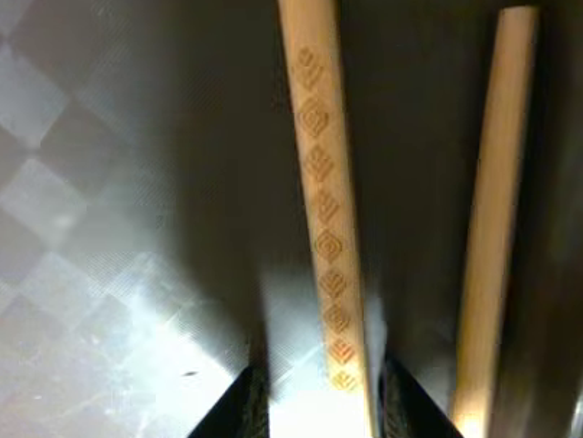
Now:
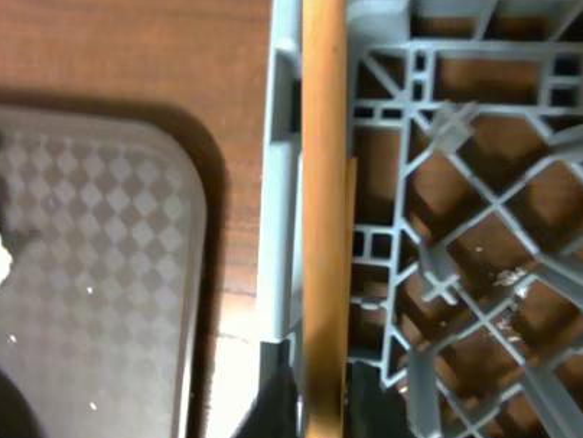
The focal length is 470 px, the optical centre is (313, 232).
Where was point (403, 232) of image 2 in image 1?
out of view
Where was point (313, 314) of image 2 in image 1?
moved
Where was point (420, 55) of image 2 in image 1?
out of view
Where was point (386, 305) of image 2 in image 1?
out of view
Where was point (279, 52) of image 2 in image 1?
out of view
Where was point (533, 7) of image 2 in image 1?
out of view
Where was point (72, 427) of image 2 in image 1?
out of view
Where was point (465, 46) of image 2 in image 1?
out of view
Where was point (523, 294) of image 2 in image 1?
out of view
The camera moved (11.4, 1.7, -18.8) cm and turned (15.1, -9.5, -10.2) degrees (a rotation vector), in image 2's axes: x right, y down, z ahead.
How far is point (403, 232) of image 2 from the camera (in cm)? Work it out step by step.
Same point in image 1: out of view, so can't triangulate
Depth ≈ 22.6 cm
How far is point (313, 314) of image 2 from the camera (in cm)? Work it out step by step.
Same point in image 1: it moved, so can't triangulate
Depth ≈ 8.7 cm
